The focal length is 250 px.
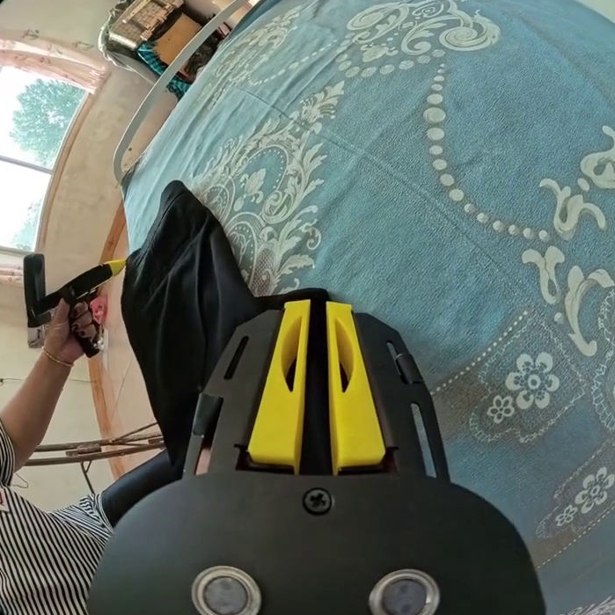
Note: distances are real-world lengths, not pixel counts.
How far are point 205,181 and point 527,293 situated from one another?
517 millimetres

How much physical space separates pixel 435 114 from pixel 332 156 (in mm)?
131

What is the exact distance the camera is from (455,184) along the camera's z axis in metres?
0.187

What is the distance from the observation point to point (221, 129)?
42.7 centimetres

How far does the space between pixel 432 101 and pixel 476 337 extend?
25.9 centimetres

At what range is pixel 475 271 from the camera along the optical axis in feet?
0.575

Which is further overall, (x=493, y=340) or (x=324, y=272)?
(x=324, y=272)

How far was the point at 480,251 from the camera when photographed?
0.173 m

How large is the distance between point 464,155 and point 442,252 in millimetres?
105

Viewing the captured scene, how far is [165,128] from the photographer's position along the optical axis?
64.8 centimetres

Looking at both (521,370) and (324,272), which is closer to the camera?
(521,370)

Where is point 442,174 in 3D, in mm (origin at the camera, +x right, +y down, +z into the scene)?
(127, -127, 194)

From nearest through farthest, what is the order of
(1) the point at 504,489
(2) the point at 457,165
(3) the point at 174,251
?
(1) the point at 504,489, (2) the point at 457,165, (3) the point at 174,251

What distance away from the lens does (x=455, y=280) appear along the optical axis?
185 millimetres

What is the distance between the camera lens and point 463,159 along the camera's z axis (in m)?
0.183

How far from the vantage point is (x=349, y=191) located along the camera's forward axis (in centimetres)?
25.0

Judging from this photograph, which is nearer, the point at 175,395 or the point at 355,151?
the point at 355,151

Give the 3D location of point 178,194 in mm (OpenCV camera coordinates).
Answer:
(-246, -214, 405)

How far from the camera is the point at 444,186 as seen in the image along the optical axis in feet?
0.634

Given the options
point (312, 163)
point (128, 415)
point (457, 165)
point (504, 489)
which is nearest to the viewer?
point (504, 489)

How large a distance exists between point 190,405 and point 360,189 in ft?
1.235

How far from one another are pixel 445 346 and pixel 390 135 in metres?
0.228

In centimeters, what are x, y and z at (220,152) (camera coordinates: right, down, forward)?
(-17.2, -29.9, 41.1)
